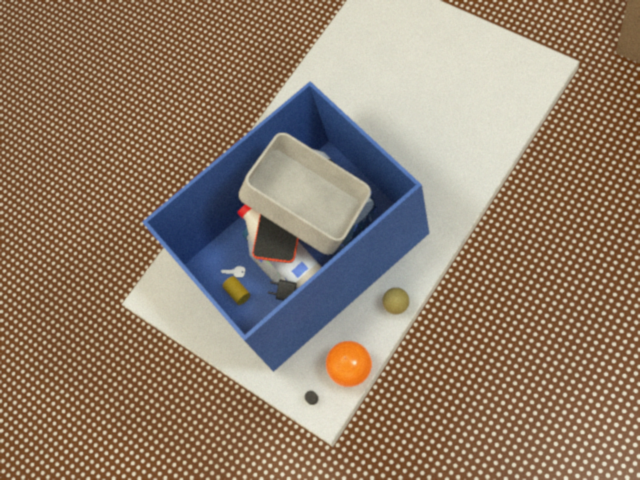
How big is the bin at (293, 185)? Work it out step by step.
True size ~ 20.1 cm
Endpoints: (256, 162), (352, 223)
Size in pixels = sqrt((352 - 256)**2 + (223 - 162)**2) = 114 px
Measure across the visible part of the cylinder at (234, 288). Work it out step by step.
True size ~ 5.4 cm
Endpoints: (227, 280), (246, 301)
Size in pixels = sqrt((246 - 227)**2 + (301 - 280)**2) = 28 px
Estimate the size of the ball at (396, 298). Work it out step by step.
True size ~ 4.8 cm
Endpoints: (390, 312), (401, 289)
Size in pixels = sqrt((401 - 390)**2 + (312 - 289)**2) = 25 px
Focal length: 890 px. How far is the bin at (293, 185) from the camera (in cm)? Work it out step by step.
Distance from the camera = focal length * true size / size in pixels = 890 * 20.1 / 114 = 156.9 cm
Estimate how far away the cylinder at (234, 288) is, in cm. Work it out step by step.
Distance from the camera = focal length * true size / size in pixels = 890 * 5.4 / 28 = 171.6 cm
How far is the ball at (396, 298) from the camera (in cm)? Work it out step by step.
Distance from the camera = focal length * true size / size in pixels = 890 * 4.8 / 25 = 170.9 cm
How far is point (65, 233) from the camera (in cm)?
280.8
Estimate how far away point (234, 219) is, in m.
1.788
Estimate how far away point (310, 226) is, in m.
1.488
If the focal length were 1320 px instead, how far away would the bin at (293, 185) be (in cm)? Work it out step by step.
Distance from the camera = focal length * true size / size in pixels = 1320 * 20.1 / 114 = 232.7 cm
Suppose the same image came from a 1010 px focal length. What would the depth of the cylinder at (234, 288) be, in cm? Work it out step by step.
Distance from the camera = focal length * true size / size in pixels = 1010 * 5.4 / 28 = 194.8 cm
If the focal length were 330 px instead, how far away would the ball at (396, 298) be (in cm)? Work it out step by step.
Distance from the camera = focal length * true size / size in pixels = 330 * 4.8 / 25 = 63.4 cm
